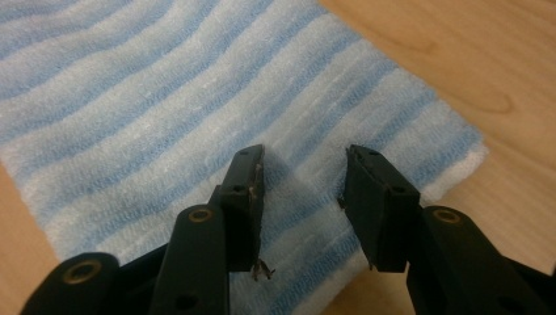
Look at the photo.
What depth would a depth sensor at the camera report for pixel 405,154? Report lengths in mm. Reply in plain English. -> Pixel 405,154 appears at a camera distance of 97 mm.
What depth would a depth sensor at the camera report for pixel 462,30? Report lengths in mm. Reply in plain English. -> Pixel 462,30 appears at a camera distance of 135 mm.
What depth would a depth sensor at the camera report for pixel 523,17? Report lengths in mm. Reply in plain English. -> Pixel 523,17 appears at a camera distance of 135 mm.
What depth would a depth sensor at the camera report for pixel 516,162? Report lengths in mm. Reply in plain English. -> Pixel 516,162 appears at a camera distance of 116 mm.
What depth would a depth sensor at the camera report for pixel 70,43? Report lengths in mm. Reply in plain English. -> Pixel 70,43 appears at a camera distance of 130 mm.
